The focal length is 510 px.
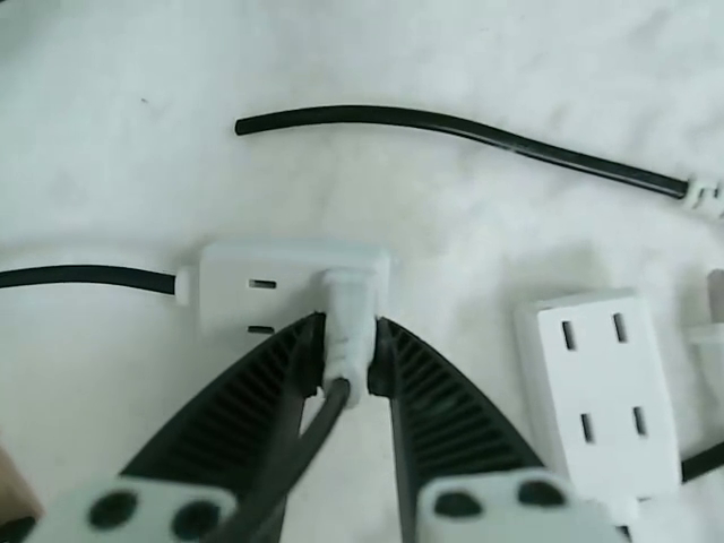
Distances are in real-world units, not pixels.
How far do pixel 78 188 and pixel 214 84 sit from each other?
0.170ft

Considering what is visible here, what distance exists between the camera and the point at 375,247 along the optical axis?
0.468 ft

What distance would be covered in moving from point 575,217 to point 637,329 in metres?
0.03

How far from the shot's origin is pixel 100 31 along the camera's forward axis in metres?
0.16

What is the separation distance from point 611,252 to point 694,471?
0.06m

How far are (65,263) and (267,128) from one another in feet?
0.24

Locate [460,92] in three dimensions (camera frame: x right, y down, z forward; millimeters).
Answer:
(30, -49, 149)

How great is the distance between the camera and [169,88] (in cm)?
15.6

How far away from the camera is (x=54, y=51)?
16.0cm

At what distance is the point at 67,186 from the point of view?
0.16 metres

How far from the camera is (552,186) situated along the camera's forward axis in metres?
0.14

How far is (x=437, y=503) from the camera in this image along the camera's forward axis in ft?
0.25

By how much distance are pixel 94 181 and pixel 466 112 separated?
0.11 metres

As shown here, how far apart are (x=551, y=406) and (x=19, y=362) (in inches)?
6.04

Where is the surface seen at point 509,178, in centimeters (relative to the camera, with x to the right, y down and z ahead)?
(4.4, -2.4, 14.6)

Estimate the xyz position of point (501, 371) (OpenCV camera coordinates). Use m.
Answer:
(0.041, 0.030, 0.143)

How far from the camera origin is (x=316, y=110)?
15.1 cm

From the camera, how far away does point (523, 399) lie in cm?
14.2
